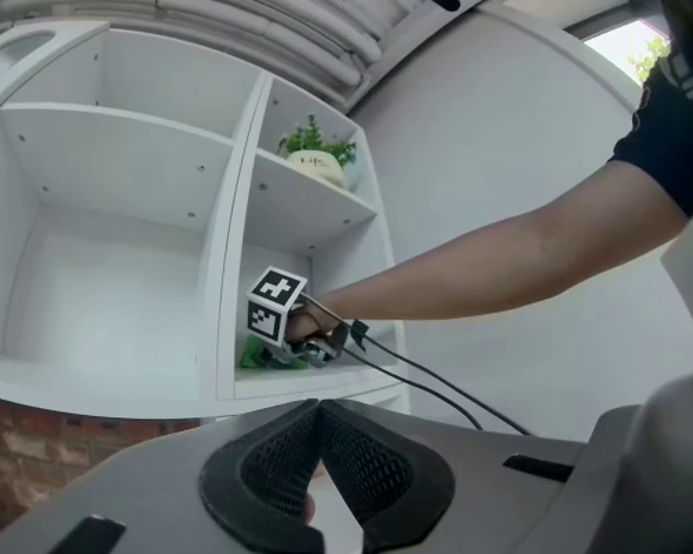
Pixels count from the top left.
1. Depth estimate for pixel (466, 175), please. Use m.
About 0.637 m
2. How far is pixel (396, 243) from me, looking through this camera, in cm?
About 79.5 cm
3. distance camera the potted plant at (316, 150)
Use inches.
About 13.9 in
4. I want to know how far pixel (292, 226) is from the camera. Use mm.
About 422 mm
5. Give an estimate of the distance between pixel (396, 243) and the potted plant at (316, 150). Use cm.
About 51.3 cm
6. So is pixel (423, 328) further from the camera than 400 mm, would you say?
Yes
